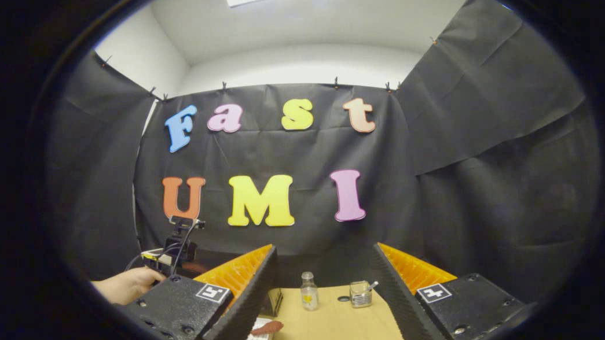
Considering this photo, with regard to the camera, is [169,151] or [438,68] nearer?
[438,68]

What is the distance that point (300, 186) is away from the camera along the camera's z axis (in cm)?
98.3

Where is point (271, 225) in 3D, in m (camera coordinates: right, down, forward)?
(-0.168, 0.327, 0.920)

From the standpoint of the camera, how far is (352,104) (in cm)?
111.4

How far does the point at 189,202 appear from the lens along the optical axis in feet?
3.040

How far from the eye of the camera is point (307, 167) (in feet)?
3.330

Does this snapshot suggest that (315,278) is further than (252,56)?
No

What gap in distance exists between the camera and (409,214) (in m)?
0.848

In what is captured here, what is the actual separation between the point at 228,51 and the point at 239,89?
1473 mm

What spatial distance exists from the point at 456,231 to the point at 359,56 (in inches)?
88.17

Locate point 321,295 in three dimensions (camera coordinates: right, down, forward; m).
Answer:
(0.064, 0.625, 0.635)

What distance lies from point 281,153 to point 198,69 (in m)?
2.079

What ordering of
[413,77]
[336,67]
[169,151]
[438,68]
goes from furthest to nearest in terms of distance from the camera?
[336,67] → [169,151] → [413,77] → [438,68]

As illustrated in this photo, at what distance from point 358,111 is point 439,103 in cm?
51.7

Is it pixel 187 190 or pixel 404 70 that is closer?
pixel 187 190

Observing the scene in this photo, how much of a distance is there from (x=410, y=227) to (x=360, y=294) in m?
0.514

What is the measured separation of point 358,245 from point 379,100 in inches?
41.41

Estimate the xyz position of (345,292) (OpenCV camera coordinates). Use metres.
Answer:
(0.171, 0.621, 0.638)

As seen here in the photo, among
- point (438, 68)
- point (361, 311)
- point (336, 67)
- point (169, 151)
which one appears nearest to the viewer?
point (361, 311)

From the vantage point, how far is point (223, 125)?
1080 millimetres

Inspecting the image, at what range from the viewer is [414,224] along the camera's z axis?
2.706ft

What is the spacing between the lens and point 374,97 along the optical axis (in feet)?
3.716

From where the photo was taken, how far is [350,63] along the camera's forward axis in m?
1.701
